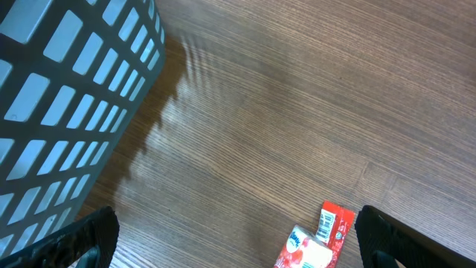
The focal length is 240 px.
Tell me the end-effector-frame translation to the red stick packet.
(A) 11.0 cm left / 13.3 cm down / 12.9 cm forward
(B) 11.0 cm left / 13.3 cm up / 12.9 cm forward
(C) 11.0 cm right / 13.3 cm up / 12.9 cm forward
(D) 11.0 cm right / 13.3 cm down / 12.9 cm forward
(D) 11.0 cm right / 13.3 cm down / 12.9 cm forward

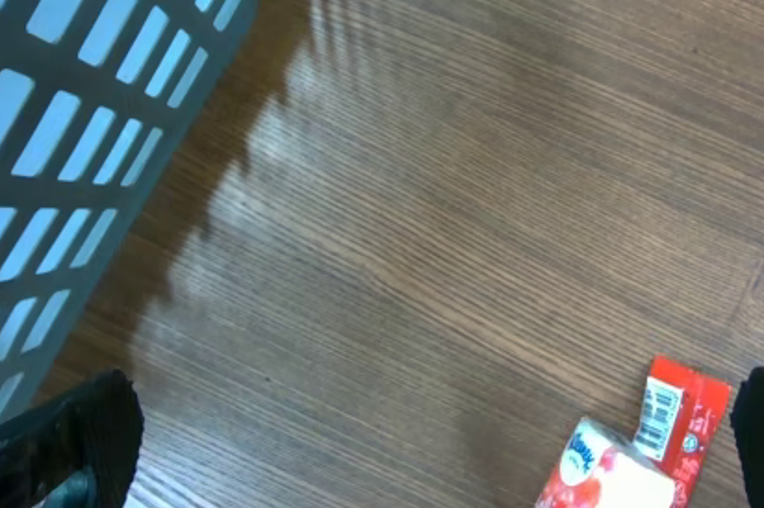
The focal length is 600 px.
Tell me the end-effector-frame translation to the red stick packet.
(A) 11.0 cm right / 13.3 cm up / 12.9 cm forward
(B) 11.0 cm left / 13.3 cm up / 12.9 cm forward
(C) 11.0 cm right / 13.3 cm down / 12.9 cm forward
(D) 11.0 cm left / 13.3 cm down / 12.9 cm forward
(C) 11.0 cm right / 13.3 cm down / 12.9 cm forward

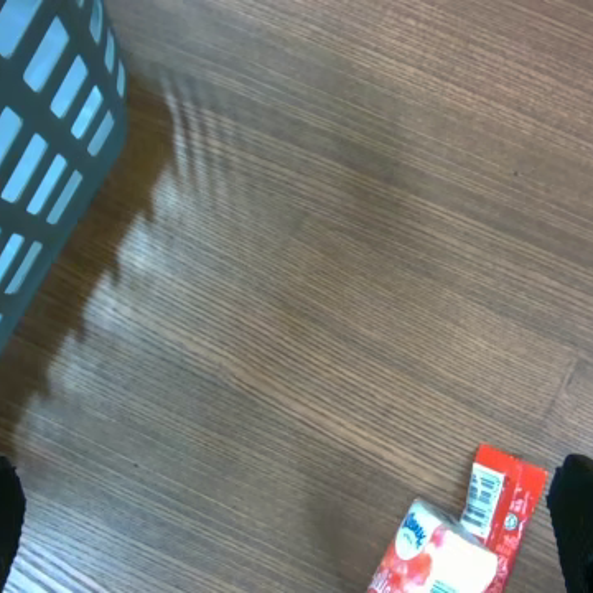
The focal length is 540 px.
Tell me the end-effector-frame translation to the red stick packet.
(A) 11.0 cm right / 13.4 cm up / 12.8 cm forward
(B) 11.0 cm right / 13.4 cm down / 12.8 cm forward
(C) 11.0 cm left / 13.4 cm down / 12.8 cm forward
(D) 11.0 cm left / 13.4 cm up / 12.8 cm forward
(B) 11.0 cm right / 13.4 cm down / 12.8 cm forward

